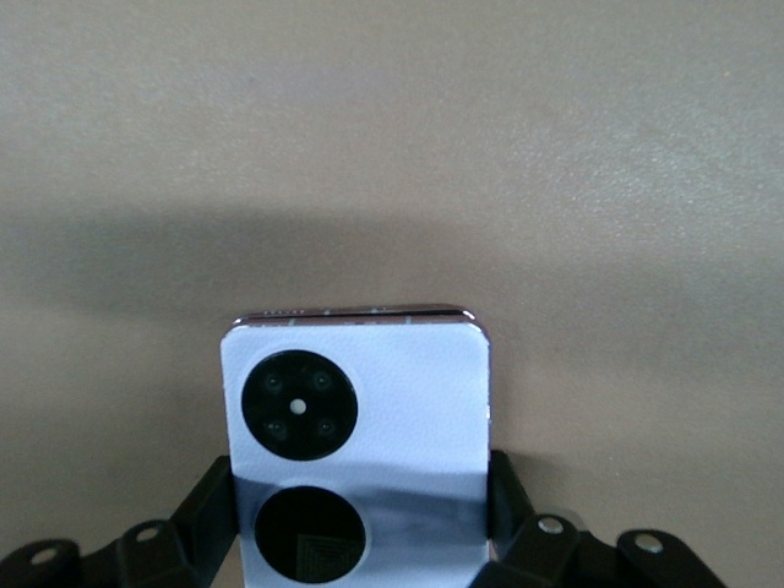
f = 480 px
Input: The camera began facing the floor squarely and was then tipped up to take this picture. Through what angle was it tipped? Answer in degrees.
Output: 10
